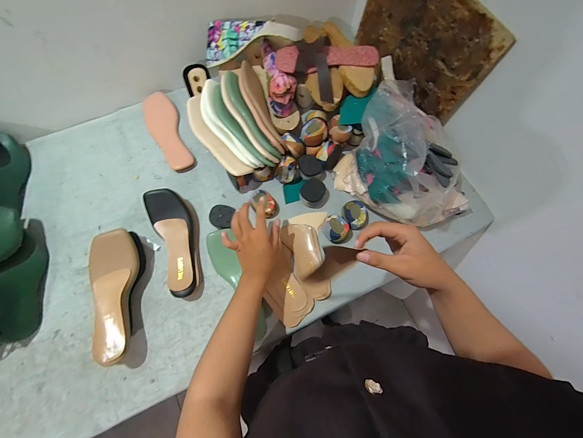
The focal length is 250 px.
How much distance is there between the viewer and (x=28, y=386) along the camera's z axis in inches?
18.61

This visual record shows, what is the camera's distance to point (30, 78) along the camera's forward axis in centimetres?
53.4

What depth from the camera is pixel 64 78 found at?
0.56 metres

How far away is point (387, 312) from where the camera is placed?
1.16 meters

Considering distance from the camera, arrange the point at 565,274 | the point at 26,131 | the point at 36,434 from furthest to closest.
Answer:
the point at 26,131
the point at 565,274
the point at 36,434

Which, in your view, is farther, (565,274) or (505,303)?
(505,303)

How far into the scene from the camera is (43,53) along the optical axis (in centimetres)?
50.0

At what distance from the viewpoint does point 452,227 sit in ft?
1.99

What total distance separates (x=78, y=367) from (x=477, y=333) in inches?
26.39

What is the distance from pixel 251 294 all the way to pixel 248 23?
56.3cm

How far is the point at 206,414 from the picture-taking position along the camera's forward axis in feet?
0.94

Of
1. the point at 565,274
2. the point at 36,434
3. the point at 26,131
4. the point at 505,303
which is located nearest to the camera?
the point at 36,434

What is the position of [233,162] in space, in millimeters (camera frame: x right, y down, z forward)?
(-126, -122, 552)

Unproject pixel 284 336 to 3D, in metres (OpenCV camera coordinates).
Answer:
(-0.015, 0.237, 0.512)

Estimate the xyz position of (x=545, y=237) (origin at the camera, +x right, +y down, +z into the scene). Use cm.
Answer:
(53.3, 3.8, 53.4)

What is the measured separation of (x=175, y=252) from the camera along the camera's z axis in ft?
1.74

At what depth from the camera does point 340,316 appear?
1.28 metres

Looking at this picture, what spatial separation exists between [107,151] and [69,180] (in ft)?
0.35

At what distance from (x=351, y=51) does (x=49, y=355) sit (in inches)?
35.43

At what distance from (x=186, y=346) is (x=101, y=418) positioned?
174 millimetres

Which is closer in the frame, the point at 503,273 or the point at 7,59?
the point at 7,59

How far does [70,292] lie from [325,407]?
585mm

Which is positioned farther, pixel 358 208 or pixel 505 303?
pixel 505 303
